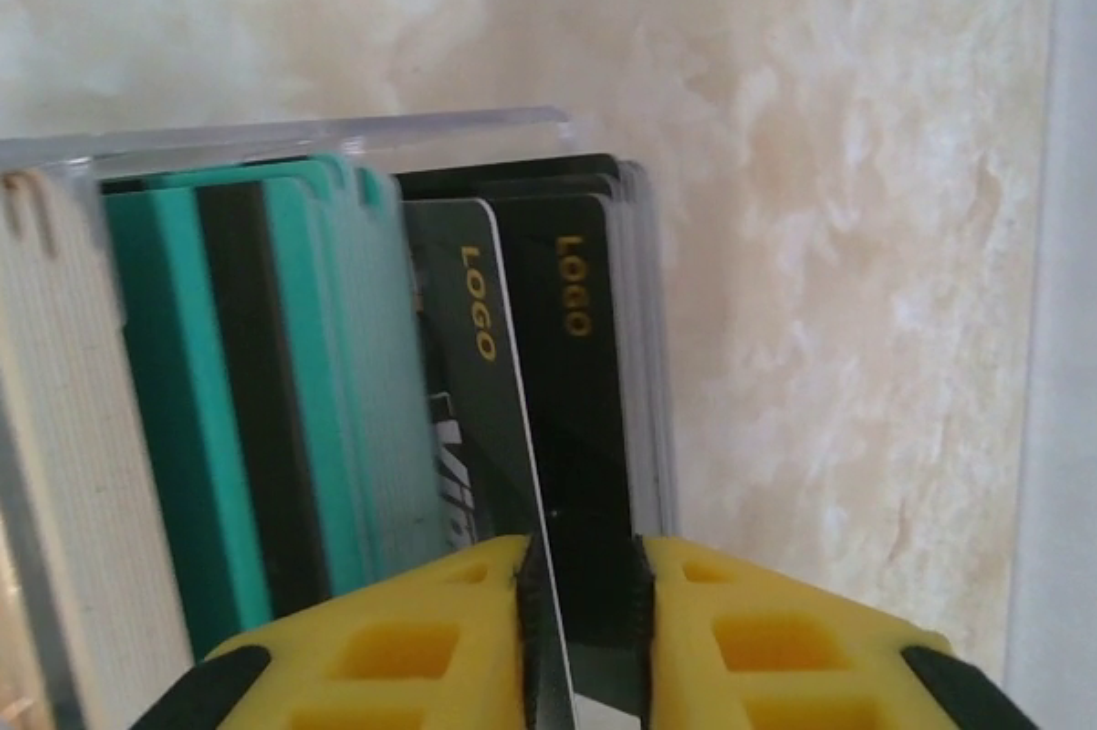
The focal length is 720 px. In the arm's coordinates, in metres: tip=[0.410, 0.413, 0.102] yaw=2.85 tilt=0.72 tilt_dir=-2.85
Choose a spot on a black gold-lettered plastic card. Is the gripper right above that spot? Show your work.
Black gold-lettered plastic card: pixel (585, 402)
Where the gripper would land: (506, 521)
Offset right in the picture ≈ 0.010 m
Offset up in the picture ≈ 0.019 m
Picture right, in the arm's axes = (cos(yaw), sin(yaw)) = (cos(2.85), sin(2.85)) = (-0.958, 0.287)
Picture up, in the arm's axes = (-sin(yaw), cos(yaw)) = (-0.287, -0.958)
Move = offset right × picture right + offset up × picture up = 0.010 × (-0.958, 0.287) + 0.019 × (-0.287, -0.958) = (-0.015, -0.015) m
New position = tip + move = (0.410, 0.413) + (-0.015, -0.015) = (0.395, 0.398) m
Distance to move = √((-0.015)² + (-0.015)²) = 0.021 m
Lined up (within 0.02 m)? 0.021 ≥ 0.02, so no
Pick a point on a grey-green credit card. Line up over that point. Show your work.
Grey-green credit card: pixel (466, 385)
Where the gripper would land: (506, 521)
Offset right in the picture ≈ -0.008 m
Offset up in the picture ≈ 0.022 m
Picture right, in the arm's axes = (cos(yaw), sin(yaw)) = (cos(2.85), sin(2.85)) = (-0.958, 0.287)
Picture up, in the arm's axes = (-sin(yaw), cos(yaw)) = (-0.287, -0.958)
Move = offset right × picture right + offset up × picture up = -0.008 × (-0.958, 0.287) + 0.022 × (-0.287, -0.958) = (0.001, -0.023) m
New position = tip + move = (0.410, 0.413) + (0.001, -0.023) = (0.411, 0.390) m
Distance to move = √(0.001² + (-0.023)²) = 0.023 m
Lined up to begin with (within 0.02 m)? 0.023 ≥ 0.02, so no
